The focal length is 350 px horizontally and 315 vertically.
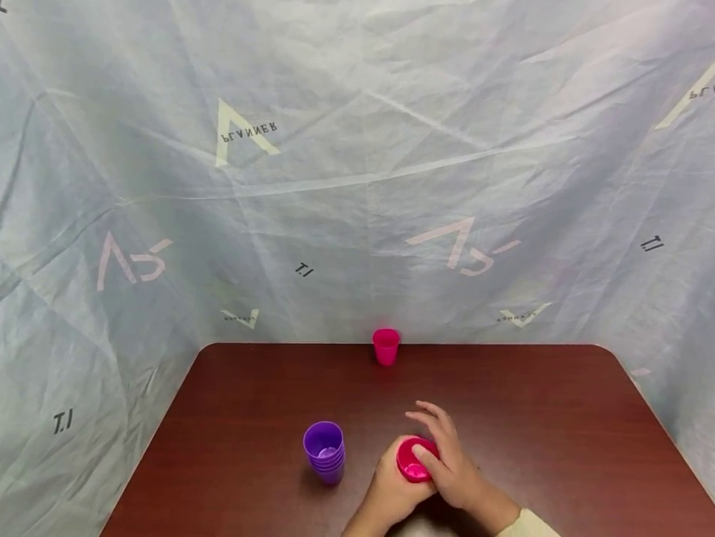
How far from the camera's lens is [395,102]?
1.395 ft

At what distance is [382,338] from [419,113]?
1.750 ft

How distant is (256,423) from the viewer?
72.5 cm

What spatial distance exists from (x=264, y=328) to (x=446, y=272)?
1.551ft

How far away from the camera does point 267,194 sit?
1.757 feet

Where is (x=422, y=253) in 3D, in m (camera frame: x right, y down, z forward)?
(0.111, -0.028, 0.605)

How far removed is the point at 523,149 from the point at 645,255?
1.239 ft

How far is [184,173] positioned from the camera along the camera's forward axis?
53.6cm

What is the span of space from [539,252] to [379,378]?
0.451 meters

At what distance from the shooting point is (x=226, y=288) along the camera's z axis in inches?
29.58

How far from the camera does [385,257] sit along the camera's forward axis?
61.2 cm

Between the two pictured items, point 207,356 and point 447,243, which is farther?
point 207,356

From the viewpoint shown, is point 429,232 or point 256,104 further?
point 429,232

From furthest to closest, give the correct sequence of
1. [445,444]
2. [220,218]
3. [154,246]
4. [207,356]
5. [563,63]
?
[207,356] > [154,246] > [220,218] > [445,444] > [563,63]

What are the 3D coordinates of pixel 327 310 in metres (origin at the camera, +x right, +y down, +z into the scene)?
(-0.064, 0.100, 0.763)

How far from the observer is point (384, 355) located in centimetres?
81.7

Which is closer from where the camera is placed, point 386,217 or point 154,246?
point 386,217

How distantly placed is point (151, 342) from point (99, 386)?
0.171m

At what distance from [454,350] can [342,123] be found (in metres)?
0.658

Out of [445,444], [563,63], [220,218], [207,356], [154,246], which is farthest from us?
[207,356]

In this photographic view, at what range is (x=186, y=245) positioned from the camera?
26.41 inches

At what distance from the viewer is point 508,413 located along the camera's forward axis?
0.714 m

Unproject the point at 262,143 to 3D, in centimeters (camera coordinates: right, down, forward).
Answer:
(-12.8, -18.8, 47.7)
